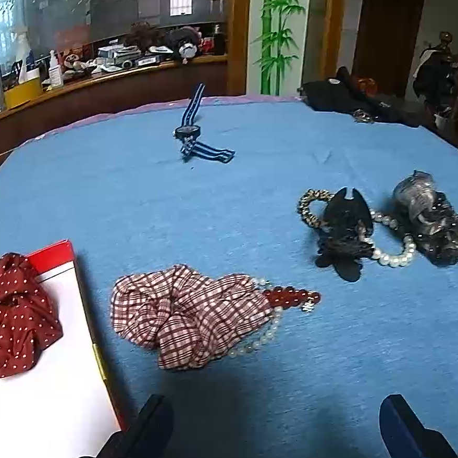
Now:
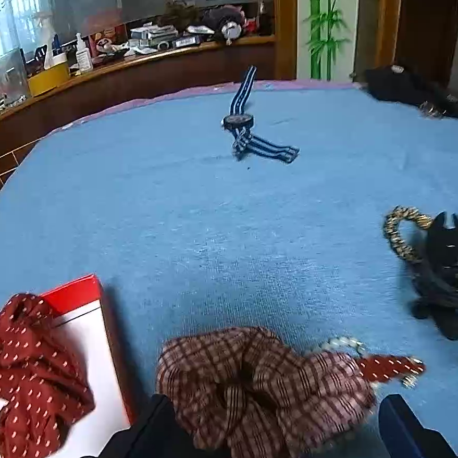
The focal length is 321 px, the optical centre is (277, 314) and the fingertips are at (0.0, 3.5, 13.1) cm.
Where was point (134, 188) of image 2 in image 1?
[98, 187]
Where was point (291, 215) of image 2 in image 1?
[222, 201]
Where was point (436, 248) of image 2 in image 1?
[334, 213]
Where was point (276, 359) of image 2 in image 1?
[197, 283]
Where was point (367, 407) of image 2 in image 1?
[266, 315]
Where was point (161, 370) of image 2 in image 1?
[114, 293]
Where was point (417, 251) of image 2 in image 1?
[321, 219]
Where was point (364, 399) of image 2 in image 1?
[263, 307]
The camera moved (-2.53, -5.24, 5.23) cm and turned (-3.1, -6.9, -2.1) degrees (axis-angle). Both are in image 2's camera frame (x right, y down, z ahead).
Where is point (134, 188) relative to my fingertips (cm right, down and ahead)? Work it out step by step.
In image 1: (98, 187)
Lens distortion: too large to triangulate
Depth by eye ≈ 28.2 cm
Right of the camera ≈ -14.4 cm
Down from the camera ≈ -12.6 cm
From the fingertips = (right, down, depth) - fingertips = (-14.4, -12.6, 28.2) - (0.0, 3.5, 13.1) = (-14.4, -16.1, 15.1) cm
Would the fingertips close on that exact spot? no
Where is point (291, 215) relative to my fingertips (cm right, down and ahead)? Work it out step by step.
In image 1: (222, 201)
Lens distortion: too large to triangulate
Depth by eye ≈ 25.1 cm
Right of the camera ≈ 1.1 cm
Down from the camera ≈ -7.9 cm
From the fingertips = (right, down, depth) - fingertips = (1.1, -7.9, 25.1) - (0.0, 3.5, 13.1) = (1.1, -11.4, 12.0) cm
Would the fingertips close on that exact spot? no
